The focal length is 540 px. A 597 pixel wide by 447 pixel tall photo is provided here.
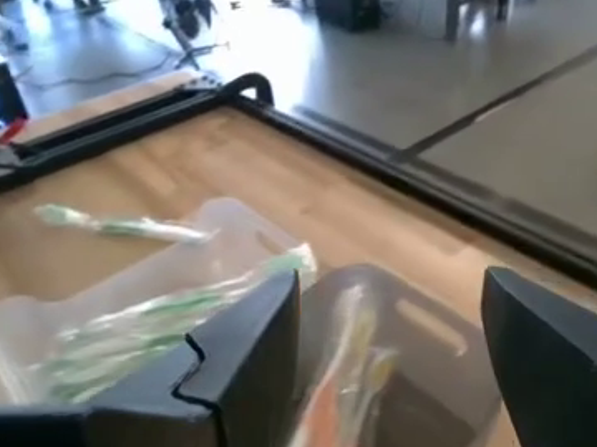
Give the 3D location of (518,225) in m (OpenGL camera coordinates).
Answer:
(0.207, -0.002, -0.492)

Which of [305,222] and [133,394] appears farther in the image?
[305,222]

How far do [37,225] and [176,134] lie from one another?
21.6cm

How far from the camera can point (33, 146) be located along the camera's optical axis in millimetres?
710

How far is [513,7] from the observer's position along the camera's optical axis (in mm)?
3658

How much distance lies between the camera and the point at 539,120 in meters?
2.38

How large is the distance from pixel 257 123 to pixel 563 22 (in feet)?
11.08

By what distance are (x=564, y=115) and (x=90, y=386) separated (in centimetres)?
251.6

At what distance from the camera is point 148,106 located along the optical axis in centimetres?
78.6

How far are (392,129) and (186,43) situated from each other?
1.43m

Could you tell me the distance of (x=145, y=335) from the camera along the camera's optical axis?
1.271 ft

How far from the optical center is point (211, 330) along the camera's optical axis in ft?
0.26

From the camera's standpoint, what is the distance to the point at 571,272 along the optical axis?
0.45 meters

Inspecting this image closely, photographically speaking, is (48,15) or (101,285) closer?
(101,285)

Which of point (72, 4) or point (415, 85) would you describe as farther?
point (72, 4)

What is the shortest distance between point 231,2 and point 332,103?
1918 mm

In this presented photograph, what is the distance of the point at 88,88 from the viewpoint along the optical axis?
3.09 metres

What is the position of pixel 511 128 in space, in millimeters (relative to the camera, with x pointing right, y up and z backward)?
(964, 431, -2351)

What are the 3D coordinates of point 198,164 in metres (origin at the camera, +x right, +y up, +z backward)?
(-0.120, 0.072, -0.673)

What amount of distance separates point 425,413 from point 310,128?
419mm

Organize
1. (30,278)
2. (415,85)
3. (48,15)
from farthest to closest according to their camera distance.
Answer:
(48,15) > (415,85) > (30,278)

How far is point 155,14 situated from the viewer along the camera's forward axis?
413.4 cm

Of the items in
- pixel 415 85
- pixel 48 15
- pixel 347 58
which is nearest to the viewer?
pixel 415 85
